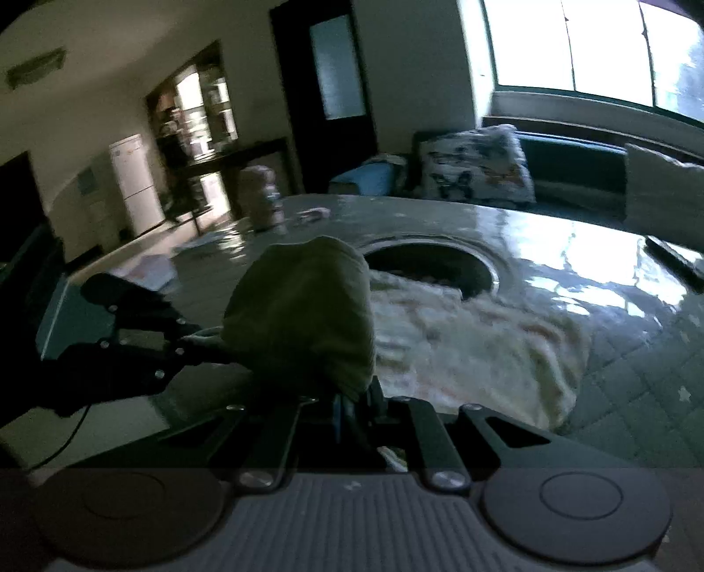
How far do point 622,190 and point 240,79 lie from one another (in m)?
3.357

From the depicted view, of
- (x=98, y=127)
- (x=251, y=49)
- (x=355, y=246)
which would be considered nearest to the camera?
(x=355, y=246)

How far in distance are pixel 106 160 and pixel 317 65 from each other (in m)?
3.436

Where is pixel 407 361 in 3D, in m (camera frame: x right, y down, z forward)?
(0.054, 0.054, 0.315)

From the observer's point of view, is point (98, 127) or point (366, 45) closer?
point (366, 45)

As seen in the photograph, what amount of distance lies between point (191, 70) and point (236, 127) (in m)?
1.213

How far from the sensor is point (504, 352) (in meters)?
0.304

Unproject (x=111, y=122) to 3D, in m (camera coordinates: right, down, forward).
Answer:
(-3.525, -2.692, 3.230)

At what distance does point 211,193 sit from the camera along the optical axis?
12.664 ft

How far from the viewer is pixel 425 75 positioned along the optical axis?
173.9cm

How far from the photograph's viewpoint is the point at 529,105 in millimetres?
1887

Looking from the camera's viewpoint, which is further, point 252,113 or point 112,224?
point 112,224

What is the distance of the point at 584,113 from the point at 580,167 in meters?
0.836

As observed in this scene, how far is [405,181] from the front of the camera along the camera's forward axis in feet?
6.052

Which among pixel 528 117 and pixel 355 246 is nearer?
pixel 355 246

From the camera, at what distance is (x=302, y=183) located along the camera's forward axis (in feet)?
9.538

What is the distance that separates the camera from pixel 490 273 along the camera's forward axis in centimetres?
44.5

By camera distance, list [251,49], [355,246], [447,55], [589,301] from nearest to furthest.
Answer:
[589,301] < [355,246] < [447,55] < [251,49]

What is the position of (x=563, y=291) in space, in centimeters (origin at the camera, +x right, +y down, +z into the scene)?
(28.6, -2.0, 37.6)

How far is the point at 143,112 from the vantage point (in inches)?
141.12

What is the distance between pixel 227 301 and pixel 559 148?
6.095 ft

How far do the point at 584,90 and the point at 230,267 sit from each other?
2773 millimetres

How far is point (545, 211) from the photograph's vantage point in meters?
1.435
